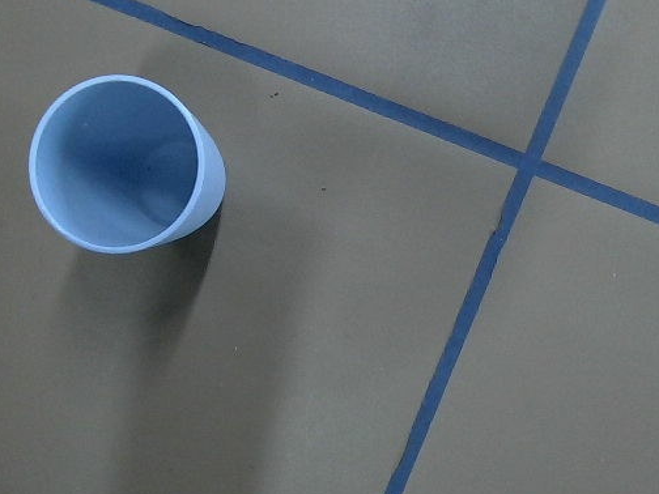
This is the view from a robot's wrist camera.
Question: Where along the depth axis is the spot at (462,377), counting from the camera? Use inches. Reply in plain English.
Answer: Close to 14.5 inches.

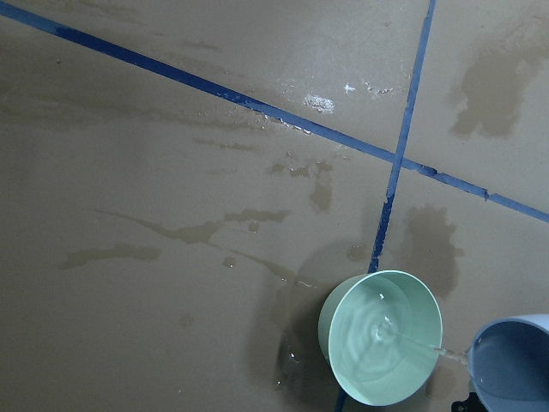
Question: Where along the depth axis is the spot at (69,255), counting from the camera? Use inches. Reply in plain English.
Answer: Close to 12.1 inches.

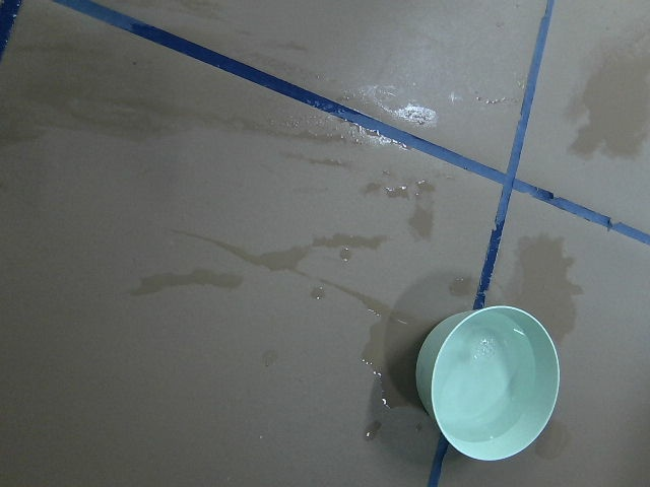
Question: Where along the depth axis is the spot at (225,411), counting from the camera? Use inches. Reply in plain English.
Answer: Close to 13.4 inches.

